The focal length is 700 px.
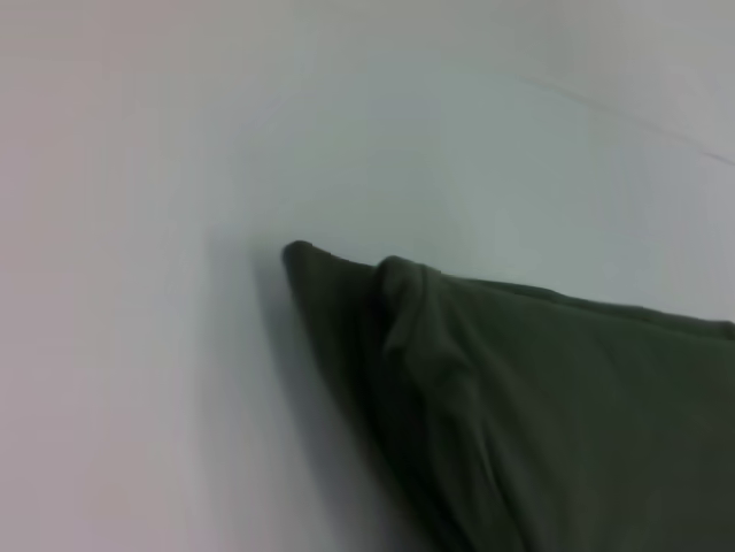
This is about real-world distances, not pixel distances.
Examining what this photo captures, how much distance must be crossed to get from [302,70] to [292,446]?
0.551ft

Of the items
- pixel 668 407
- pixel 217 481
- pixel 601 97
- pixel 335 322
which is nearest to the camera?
pixel 217 481

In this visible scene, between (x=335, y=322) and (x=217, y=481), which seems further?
(x=335, y=322)

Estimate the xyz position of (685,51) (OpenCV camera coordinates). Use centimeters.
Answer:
(25.4, -17.9, 55.2)

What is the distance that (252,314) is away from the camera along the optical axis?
9.17 inches

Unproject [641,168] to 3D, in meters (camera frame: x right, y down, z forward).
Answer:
(0.168, -0.067, 0.421)

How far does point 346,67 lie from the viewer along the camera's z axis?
1.059 ft

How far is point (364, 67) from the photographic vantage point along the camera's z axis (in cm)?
32.9

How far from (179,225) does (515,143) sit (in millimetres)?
199

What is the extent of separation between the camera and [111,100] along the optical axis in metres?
0.247

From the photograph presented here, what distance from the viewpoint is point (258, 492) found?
205 millimetres

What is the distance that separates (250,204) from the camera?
0.255 m

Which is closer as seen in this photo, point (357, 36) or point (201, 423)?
point (201, 423)

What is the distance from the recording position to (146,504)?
0.188 metres

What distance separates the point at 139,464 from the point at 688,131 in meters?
0.432

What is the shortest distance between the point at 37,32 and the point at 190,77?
0.176 ft

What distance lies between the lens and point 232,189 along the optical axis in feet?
0.833
